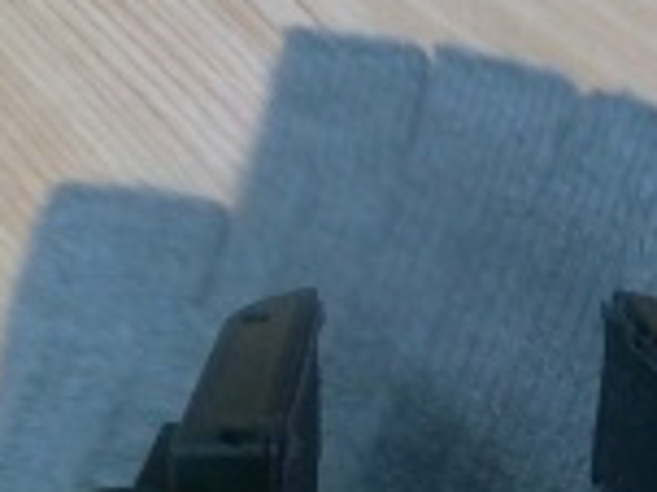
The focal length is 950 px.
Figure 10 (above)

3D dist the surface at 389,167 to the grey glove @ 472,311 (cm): 3.1
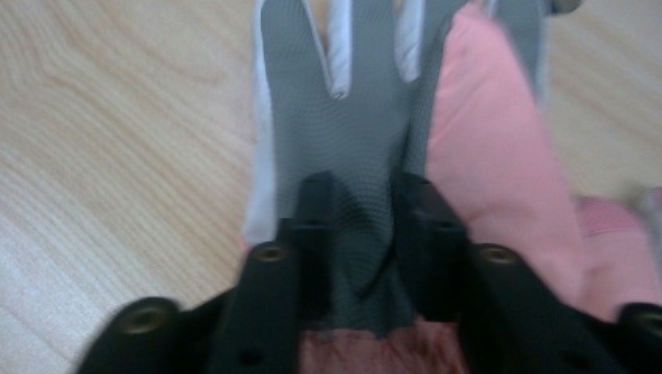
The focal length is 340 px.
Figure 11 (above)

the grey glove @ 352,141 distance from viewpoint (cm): 10.5
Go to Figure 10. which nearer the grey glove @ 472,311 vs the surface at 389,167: grey glove @ 472,311
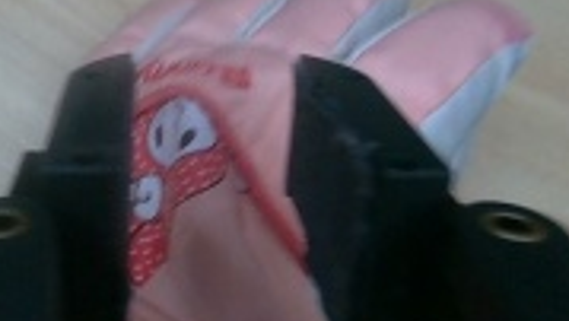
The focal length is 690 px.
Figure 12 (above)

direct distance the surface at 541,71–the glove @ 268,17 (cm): 14.6
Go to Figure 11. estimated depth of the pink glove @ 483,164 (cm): 10.7
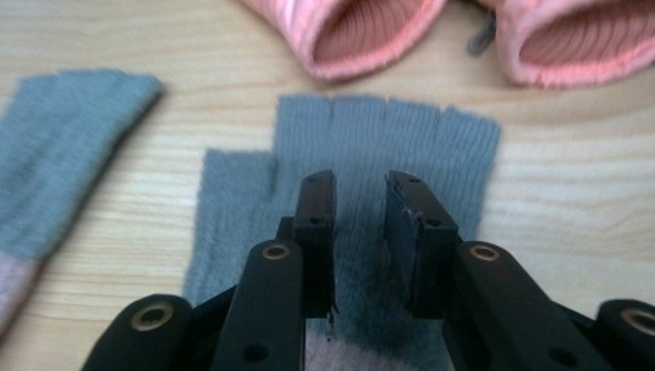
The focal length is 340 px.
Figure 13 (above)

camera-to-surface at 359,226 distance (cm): 10.1
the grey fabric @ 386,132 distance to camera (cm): 12.4
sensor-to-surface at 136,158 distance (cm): 16.3
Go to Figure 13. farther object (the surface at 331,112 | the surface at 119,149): surface at 119,149
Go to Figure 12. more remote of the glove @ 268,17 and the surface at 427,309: glove @ 268,17
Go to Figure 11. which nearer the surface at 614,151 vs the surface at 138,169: surface at 138,169
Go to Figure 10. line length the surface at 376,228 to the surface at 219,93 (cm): 5.1
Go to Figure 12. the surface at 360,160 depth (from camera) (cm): 8.1
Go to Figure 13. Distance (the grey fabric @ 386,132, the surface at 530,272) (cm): 6.9
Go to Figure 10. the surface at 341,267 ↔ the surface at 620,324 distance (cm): 4.3
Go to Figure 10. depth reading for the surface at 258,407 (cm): 7.3
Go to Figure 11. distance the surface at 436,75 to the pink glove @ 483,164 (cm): 3.6
